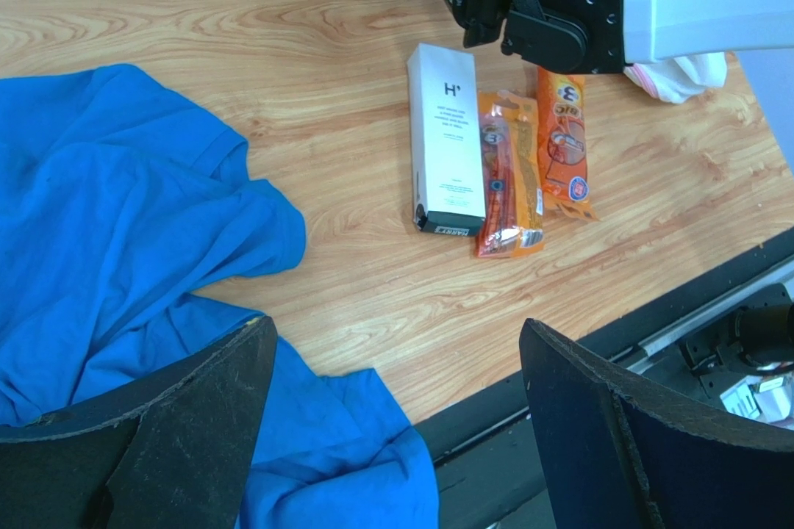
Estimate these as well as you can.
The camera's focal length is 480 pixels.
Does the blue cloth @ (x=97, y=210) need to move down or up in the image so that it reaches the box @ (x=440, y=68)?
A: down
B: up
B: up
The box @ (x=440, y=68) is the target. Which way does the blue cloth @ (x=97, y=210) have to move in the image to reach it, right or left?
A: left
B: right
B: right
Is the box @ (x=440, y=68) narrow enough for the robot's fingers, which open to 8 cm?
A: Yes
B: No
A: Yes
